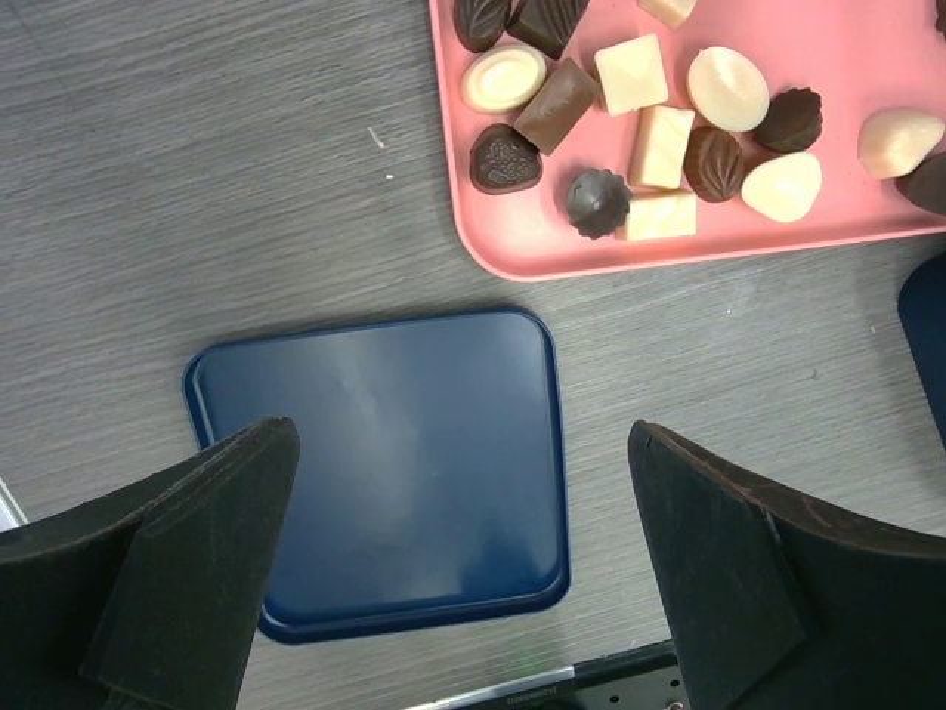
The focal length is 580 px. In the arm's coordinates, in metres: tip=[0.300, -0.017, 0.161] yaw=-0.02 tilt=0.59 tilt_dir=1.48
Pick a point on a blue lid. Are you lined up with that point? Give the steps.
Blue lid: pixel (424, 518)
Spot straight below the gripper: (449, 311)
Offset right in the picture: about -0.015 m
Offset up in the picture: about -0.120 m
Picture right, in the arm's axes = (cos(yaw), sin(yaw)) = (cos(-0.02), sin(-0.02)) = (1.000, -0.020)
Picture up, in the arm's axes = (-sin(yaw), cos(yaw)) = (0.020, 1.000)
Move = offset right * picture right + offset up * picture up = -0.015 * (1.000, -0.020) + (-0.120) * (0.020, 1.000) = (-0.017, -0.120) m
Target = tip + move = (0.300, -0.017) + (-0.017, -0.120) = (0.283, -0.137) m
Length of the move = sqrt((-0.017)^2 + (-0.120)^2) = 0.121 m
Lined up (within 0.02 m)? 0.121 >= 0.02, so no
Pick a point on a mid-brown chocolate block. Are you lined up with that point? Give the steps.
Mid-brown chocolate block: pixel (569, 92)
Spot straight below the gripper: (449, 311)
Offset right in the picture: about 0.051 m
Offset up in the picture: about 0.098 m
Picture right, in the arm's axes = (cos(yaw), sin(yaw)) = (cos(-0.02), sin(-0.02)) = (1.000, -0.020)
Picture up, in the arm's axes = (-sin(yaw), cos(yaw)) = (0.020, 1.000)
Move = offset right * picture right + offset up * picture up = 0.051 * (1.000, -0.020) + 0.098 * (0.020, 1.000) = (0.053, 0.097) m
Target = tip + move = (0.300, -0.017) + (0.053, 0.097) = (0.353, 0.080) m
Length of the move = sqrt(0.053^2 + 0.097^2) = 0.111 m
Lined up (within 0.02 m)? 0.111 >= 0.02, so no
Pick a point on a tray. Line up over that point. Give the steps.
Tray: pixel (872, 55)
Spot straight below the gripper: (449, 311)
Offset right in the picture: about 0.195 m
Offset up in the picture: about 0.118 m
Picture right, in the arm's axes = (cos(yaw), sin(yaw)) = (cos(-0.02), sin(-0.02)) = (1.000, -0.020)
Picture up, in the arm's axes = (-sin(yaw), cos(yaw)) = (0.020, 1.000)
Move = offset right * picture right + offset up * picture up = 0.195 * (1.000, -0.020) + 0.118 * (0.020, 1.000) = (0.197, 0.114) m
Target = tip + move = (0.300, -0.017) + (0.197, 0.114) = (0.497, 0.097) m
Length of the move = sqrt(0.197^2 + 0.114^2) = 0.228 m
Already lined up (within 0.02 m)? 0.228 >= 0.02, so no
